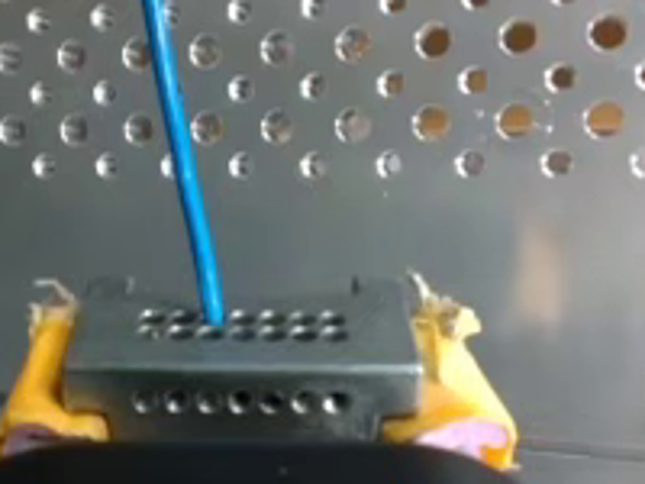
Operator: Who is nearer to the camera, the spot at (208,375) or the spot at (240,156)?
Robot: the spot at (208,375)
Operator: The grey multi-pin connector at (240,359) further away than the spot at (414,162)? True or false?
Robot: false
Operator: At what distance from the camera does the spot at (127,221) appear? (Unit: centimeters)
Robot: 27.6 centimetres
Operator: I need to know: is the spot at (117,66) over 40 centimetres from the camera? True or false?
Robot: false
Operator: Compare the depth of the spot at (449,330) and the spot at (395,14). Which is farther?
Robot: the spot at (395,14)
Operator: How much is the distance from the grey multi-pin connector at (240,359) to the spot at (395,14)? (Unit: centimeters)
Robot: 16.4 centimetres
